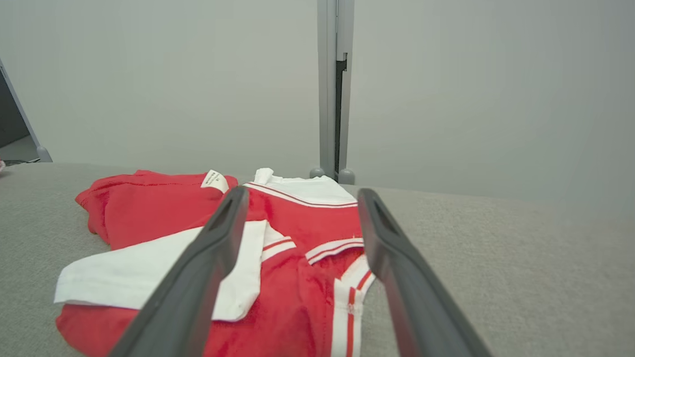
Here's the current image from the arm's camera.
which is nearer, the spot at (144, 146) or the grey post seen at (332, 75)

The grey post seen at (332, 75)

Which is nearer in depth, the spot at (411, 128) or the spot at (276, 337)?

The spot at (276, 337)

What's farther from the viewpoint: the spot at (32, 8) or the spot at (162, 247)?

The spot at (32, 8)

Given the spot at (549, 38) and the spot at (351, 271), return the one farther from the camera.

The spot at (549, 38)

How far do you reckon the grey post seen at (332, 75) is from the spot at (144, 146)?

565mm

